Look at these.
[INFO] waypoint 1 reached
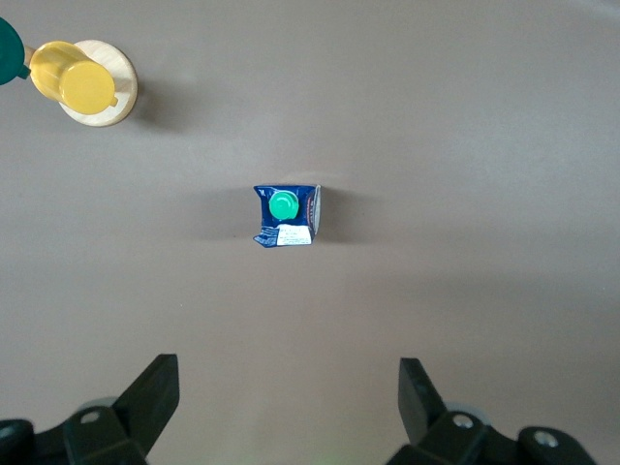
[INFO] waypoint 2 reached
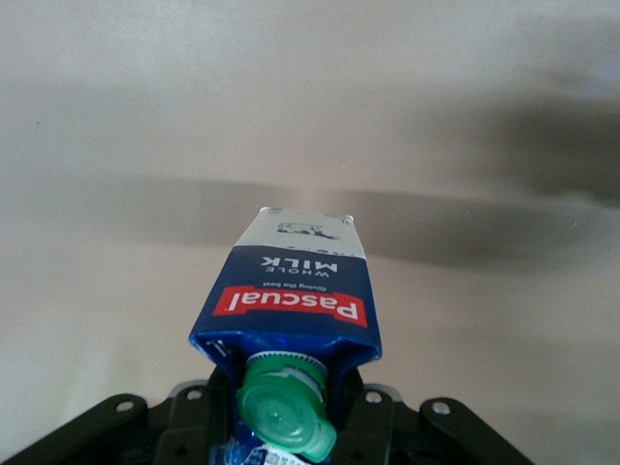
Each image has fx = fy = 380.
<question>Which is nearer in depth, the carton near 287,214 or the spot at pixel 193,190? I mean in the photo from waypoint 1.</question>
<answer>carton near 287,214</answer>
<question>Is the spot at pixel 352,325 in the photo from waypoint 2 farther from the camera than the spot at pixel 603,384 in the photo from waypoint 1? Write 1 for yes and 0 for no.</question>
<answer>0</answer>
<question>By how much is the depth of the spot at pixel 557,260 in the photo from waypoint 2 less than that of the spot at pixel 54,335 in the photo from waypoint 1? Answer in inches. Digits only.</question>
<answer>8.9</answer>
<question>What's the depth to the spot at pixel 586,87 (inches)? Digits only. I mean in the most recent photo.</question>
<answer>14.4</answer>
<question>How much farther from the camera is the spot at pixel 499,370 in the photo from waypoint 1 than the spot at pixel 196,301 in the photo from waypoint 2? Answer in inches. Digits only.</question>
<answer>5.4</answer>
